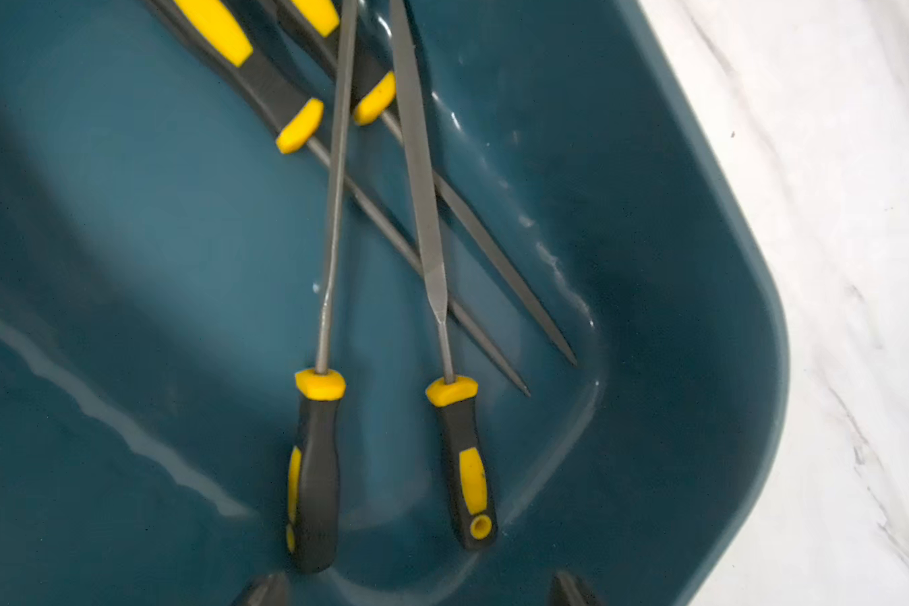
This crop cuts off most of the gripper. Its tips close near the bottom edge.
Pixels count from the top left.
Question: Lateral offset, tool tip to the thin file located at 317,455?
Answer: Left 3.2 centimetres.

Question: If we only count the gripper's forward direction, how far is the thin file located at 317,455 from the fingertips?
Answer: 4.5 centimetres.

